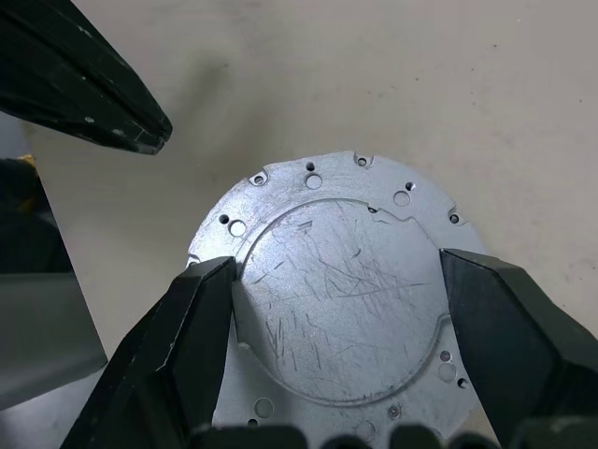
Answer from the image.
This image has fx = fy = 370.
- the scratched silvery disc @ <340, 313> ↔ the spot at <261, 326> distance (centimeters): 2.1
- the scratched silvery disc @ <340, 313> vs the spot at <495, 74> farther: spot at <495, 74>
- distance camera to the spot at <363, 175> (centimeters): 10.6
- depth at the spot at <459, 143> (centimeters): 14.8
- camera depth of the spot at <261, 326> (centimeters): 9.5
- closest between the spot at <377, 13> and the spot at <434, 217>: spot at <434, 217>
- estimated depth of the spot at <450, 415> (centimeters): 9.0
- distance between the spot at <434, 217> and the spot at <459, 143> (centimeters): 6.1
